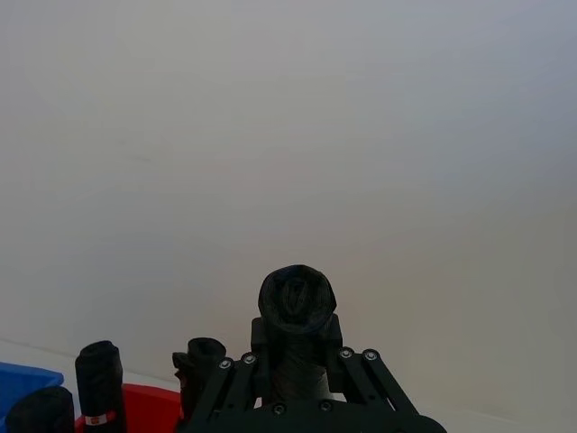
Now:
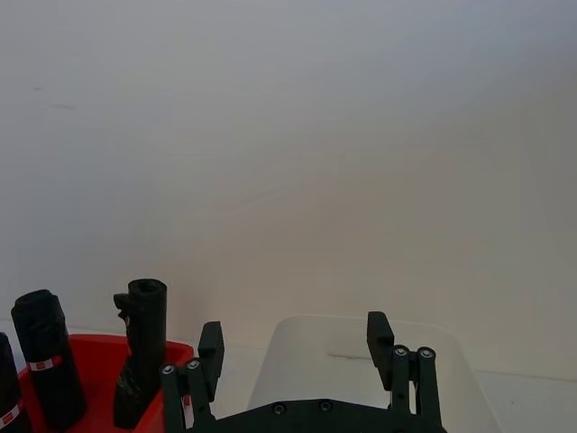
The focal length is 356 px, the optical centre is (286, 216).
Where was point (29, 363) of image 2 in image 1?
[84, 417]
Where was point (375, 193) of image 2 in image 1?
[449, 263]
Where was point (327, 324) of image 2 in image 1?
hidden
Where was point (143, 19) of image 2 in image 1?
[222, 80]
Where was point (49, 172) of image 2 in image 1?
[119, 217]
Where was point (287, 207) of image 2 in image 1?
[351, 270]
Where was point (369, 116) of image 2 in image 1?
[446, 183]
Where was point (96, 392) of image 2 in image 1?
out of view
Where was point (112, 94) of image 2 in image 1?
[185, 148]
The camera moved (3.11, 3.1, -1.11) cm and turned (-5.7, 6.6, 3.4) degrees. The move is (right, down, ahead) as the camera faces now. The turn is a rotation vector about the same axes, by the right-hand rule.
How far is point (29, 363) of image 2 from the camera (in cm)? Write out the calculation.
In image 1: (84, 417)
Lens distortion: small
Without the rotation = (84, 417) rotated by (5.7, -6.6, -3.4) degrees = (51, 398)
Shift in y = 398 − 363 = 35 px
Pixels from centre = 398 − 216 = 182 px
Depth = (focal length × move down − pixels from centre × move ahead) / shift = (356 × 3.1 − 182 × (-1.11)) / 35 = (1103.6 − (-202.02)) / 35 = 1305.62 / 35 = 37.3 cm
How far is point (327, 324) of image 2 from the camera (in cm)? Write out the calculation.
In image 1: hidden, so can't triangulate
Depth ≈ 40.8 cm
